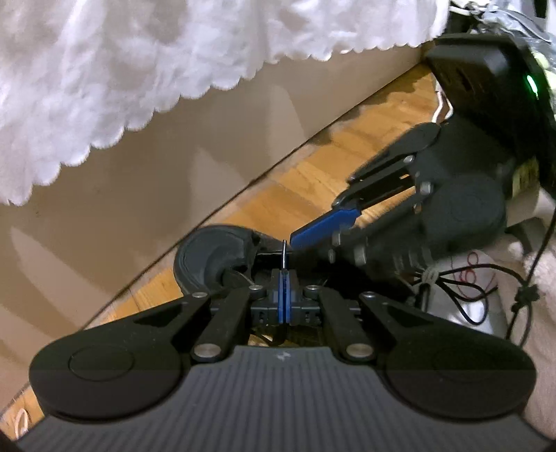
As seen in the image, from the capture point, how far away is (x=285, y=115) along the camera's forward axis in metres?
0.391

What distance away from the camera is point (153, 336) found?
62 millimetres

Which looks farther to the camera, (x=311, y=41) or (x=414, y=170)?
(x=311, y=41)

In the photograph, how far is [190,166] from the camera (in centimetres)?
31.1

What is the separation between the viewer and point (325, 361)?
0.184ft

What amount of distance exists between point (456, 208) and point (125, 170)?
0.969 ft

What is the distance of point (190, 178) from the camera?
0.320m

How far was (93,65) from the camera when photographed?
145 mm

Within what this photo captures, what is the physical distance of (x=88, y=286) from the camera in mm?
262

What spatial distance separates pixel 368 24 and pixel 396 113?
0.727 feet

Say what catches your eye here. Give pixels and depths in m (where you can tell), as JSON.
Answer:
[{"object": "white scalloped bed skirt", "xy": [146, 70], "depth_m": 0.193}, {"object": "black shoe", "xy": [212, 257], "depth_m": 0.244}, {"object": "black lace", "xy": [284, 252]}]

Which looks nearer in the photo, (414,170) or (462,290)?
(414,170)

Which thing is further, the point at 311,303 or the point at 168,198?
the point at 168,198

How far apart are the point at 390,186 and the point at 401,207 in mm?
45

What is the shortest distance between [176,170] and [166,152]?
2.9cm

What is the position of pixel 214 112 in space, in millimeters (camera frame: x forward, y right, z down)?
(297, -83, -127)

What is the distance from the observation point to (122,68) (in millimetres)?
168

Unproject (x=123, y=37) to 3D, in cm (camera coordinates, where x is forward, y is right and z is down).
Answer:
(15.5, -13.8, -15.5)
